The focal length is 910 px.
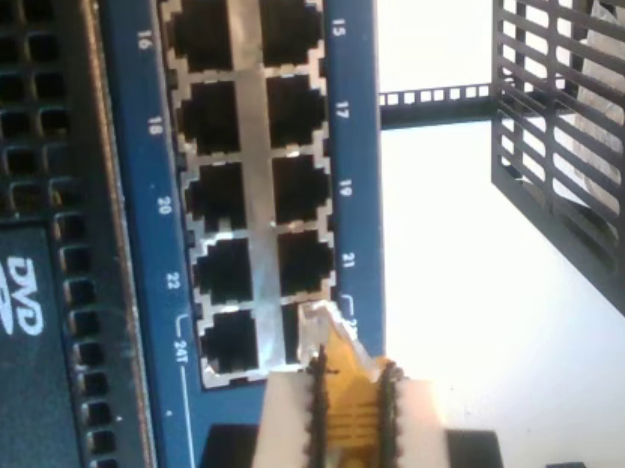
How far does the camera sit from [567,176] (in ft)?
1.577

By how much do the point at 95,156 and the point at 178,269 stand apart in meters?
0.028

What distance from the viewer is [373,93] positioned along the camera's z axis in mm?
153

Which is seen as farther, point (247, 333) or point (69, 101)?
point (247, 333)

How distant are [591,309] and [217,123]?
3.443 m

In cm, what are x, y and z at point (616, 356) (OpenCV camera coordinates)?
(120.1, 48.4, 359.3)

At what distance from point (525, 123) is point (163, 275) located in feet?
1.373

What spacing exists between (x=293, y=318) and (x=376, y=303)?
1.5 cm

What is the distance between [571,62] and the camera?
458 mm

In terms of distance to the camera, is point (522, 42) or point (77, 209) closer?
point (77, 209)

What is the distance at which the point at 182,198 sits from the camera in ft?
0.510

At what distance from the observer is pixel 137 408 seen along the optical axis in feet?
0.517

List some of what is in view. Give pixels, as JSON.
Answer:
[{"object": "cable", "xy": [352, 455]}]

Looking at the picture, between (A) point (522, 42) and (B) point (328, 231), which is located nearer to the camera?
(B) point (328, 231)

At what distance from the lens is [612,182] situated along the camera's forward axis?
0.423 m

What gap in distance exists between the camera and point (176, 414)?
17.0cm

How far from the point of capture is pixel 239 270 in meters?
0.162

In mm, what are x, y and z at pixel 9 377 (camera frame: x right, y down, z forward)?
(-48, 23, 151)
